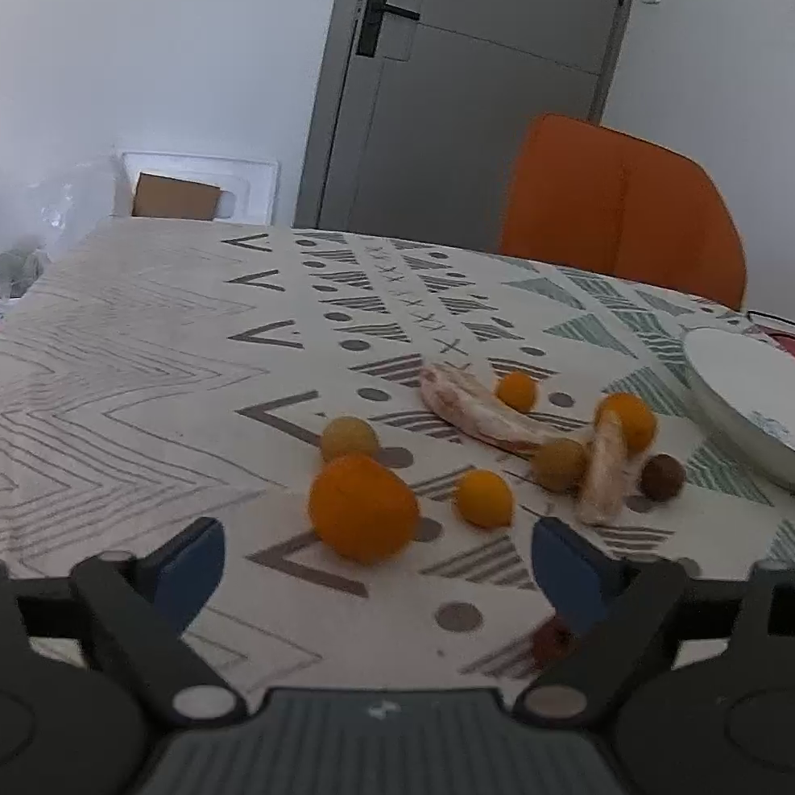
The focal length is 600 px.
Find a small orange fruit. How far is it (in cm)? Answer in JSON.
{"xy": [362, 510], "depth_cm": 21.0}
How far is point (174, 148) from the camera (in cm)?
151.6
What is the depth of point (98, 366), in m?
0.289
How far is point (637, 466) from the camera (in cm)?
31.5
